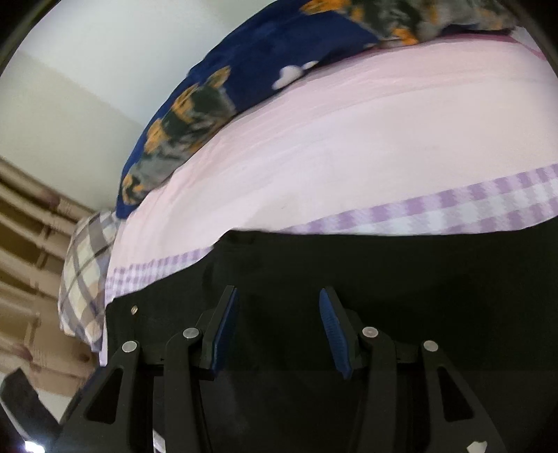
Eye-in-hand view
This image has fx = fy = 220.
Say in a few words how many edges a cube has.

Twelve edges

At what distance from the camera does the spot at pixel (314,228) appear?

16.1 cm

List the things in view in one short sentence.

There is a black cloth, a pale pink fabric with a purple and white checked border, a navy patterned fabric, a plaid cloth, some slats, a pale wall and a gripper with blue-tipped fingers.

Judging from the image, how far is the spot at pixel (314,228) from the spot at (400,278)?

7.5 cm

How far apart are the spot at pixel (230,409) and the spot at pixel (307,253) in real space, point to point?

13.2 cm

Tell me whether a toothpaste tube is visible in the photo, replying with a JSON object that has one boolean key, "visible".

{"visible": false}

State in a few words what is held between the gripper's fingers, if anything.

Nothing visible

